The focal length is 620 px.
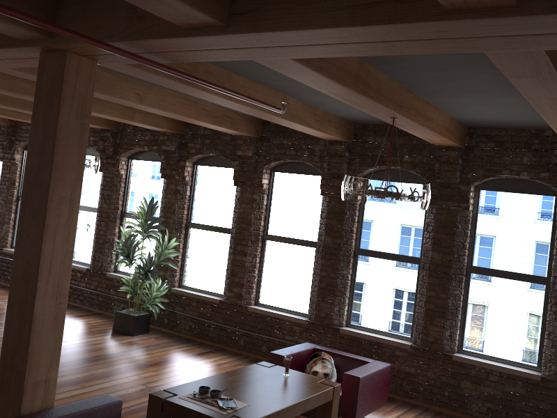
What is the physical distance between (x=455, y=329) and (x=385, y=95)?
11.6 ft

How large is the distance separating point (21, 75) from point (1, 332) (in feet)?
13.9

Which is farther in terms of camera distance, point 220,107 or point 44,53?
point 220,107

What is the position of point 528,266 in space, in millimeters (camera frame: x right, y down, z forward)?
(2868, 657, 7263)

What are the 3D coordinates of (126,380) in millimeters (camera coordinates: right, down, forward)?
(-1736, 1955, 7051)

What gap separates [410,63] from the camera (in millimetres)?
4721

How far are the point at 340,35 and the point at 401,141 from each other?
4942 millimetres

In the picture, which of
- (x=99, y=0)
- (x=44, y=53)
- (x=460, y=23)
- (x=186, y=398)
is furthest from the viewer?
(x=186, y=398)

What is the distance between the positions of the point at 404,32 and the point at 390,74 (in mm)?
2299

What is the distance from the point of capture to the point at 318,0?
9.86ft

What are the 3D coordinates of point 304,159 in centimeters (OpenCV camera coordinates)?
(36, -69, 857)

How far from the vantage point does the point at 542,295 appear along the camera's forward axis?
7.15 m

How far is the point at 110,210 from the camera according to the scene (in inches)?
415

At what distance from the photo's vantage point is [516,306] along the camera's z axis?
728 centimetres

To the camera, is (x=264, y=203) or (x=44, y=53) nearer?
(x=44, y=53)

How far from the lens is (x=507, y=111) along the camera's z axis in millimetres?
6183

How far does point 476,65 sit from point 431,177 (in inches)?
126

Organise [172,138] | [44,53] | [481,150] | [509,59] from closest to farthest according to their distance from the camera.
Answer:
1. [509,59]
2. [44,53]
3. [481,150]
4. [172,138]

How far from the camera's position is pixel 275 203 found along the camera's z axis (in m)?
9.05

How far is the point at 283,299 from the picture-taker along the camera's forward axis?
8.87 meters

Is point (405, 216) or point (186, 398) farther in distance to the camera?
point (405, 216)

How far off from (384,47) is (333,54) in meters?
0.36

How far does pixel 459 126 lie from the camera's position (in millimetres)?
7176
